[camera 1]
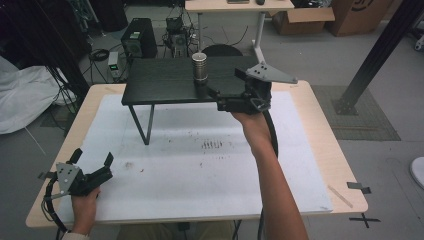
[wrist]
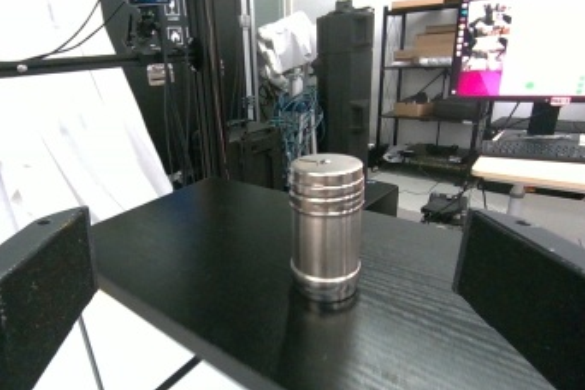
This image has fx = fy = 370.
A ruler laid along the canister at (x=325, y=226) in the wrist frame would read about 3.4 inches.
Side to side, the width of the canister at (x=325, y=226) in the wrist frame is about 1.4 inches.
